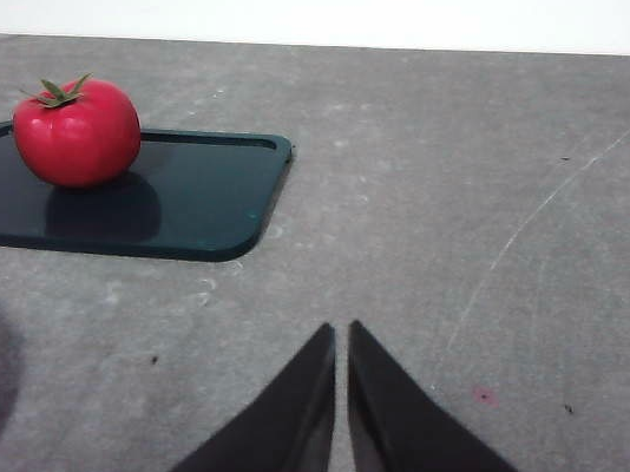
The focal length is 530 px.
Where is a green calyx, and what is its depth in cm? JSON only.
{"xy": [60, 96], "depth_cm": 36.4}
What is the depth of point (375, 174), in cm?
41.7
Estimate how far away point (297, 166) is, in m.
0.425
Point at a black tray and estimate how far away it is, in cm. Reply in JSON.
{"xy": [194, 198], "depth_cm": 38.0}
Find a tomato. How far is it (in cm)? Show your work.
Position in the image: (76, 130)
Opposite edges: (70, 83), (84, 187)
Apparent size = sqrt((84 - 70)^2 + (187 - 83)^2) = 105 px
Actual size ≈ 7.5 cm
Depth = focal length * actual size / apparent size = 530 * 7.5 / 105 = 37.9 cm
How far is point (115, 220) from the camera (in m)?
0.358
